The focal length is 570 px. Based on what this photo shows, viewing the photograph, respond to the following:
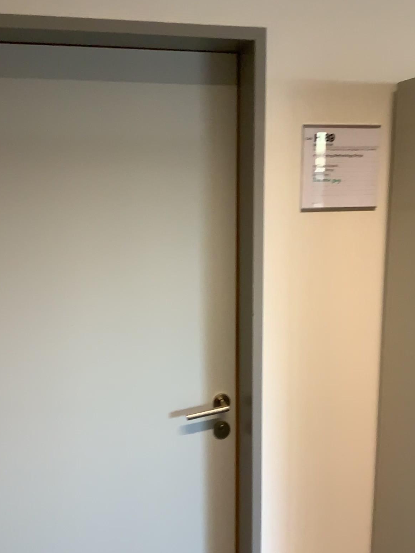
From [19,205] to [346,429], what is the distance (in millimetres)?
1091

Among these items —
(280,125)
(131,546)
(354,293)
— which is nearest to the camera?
(280,125)

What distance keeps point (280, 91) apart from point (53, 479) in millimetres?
1218

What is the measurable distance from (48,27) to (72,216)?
0.45 metres

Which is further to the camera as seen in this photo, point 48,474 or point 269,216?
point 48,474

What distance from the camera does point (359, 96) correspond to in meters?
1.48

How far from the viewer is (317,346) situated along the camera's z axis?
1.57 metres

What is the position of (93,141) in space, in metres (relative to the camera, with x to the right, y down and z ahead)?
(-0.29, -0.35, 1.47)

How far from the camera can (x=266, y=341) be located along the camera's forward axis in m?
1.54

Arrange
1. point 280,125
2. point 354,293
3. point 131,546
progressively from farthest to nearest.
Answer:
point 131,546, point 354,293, point 280,125

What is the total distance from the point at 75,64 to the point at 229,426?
108 centimetres

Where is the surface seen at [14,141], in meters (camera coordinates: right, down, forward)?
(-0.49, -0.34, 1.43)

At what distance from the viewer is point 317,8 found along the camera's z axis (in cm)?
142

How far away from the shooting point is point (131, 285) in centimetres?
156

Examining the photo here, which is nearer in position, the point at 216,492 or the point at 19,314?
the point at 19,314

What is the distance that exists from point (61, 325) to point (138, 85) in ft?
2.18

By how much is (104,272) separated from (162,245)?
0.17 m

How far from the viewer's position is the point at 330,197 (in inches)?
59.2

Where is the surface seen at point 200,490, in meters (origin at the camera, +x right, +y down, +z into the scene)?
(-0.02, 0.64, 1.71)

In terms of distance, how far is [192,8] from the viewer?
1.35 meters

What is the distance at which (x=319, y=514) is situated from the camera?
5.44 ft

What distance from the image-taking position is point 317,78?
1446mm

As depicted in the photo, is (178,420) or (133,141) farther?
(178,420)
